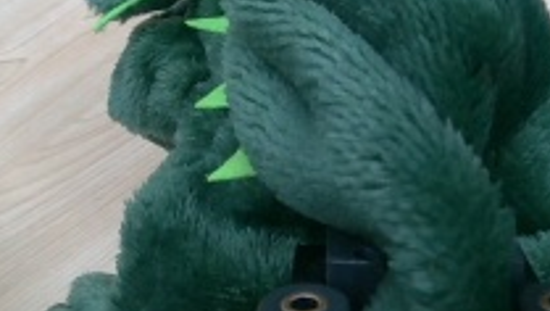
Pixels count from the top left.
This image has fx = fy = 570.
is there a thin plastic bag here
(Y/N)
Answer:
N
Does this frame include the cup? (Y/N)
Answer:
N
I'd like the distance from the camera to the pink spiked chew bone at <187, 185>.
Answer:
This image doesn't seem to have a pink spiked chew bone in it.
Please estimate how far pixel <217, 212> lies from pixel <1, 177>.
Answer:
about 22.7 centimetres
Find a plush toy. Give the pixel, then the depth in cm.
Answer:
<403, 130>, 6.6 centimetres
